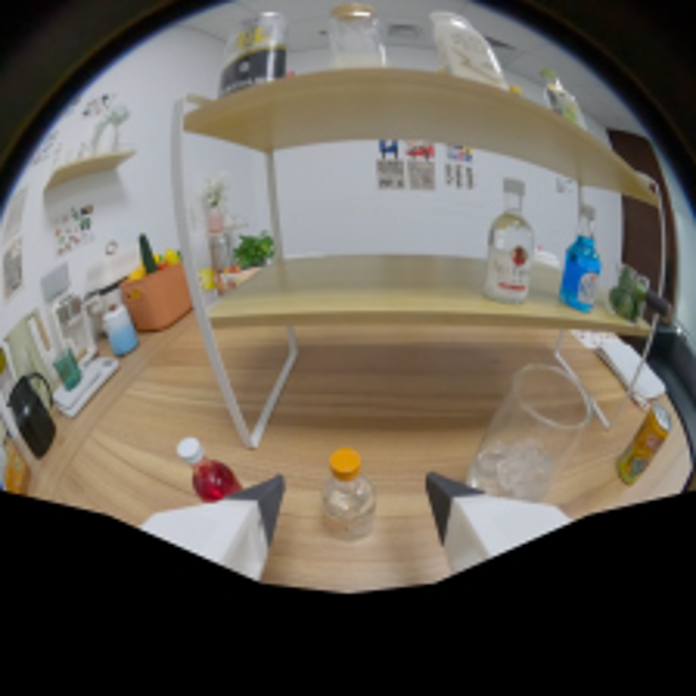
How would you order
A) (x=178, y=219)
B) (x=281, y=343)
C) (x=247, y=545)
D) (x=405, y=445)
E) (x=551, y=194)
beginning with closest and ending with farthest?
1. (x=247, y=545)
2. (x=178, y=219)
3. (x=405, y=445)
4. (x=281, y=343)
5. (x=551, y=194)

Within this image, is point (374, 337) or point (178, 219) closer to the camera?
point (178, 219)

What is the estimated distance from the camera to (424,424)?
0.967 feet

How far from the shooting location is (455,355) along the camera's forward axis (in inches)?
16.23

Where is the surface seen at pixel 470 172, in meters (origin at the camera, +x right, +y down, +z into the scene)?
(0.879, -1.276, 1.485)

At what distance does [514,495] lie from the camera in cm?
13.6

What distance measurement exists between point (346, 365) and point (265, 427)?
157 mm

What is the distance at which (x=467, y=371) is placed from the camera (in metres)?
0.375

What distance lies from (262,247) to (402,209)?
1038mm

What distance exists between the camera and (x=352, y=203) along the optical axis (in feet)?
5.612

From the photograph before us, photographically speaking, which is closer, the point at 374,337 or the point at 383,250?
the point at 374,337

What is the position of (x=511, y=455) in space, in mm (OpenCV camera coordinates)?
(96, 62, 130)

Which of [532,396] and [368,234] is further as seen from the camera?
[368,234]

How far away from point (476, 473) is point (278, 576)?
173mm

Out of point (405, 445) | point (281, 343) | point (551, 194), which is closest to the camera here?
point (405, 445)

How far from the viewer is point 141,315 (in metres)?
0.543

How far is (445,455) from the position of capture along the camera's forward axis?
25.3cm

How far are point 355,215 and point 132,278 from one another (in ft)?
5.202

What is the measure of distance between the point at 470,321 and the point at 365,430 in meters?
0.175

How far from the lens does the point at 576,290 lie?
6.61 inches

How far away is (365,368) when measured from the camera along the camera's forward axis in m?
0.399

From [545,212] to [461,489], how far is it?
239.0 cm

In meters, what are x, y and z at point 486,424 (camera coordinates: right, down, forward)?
(0.162, 0.087, 0.282)
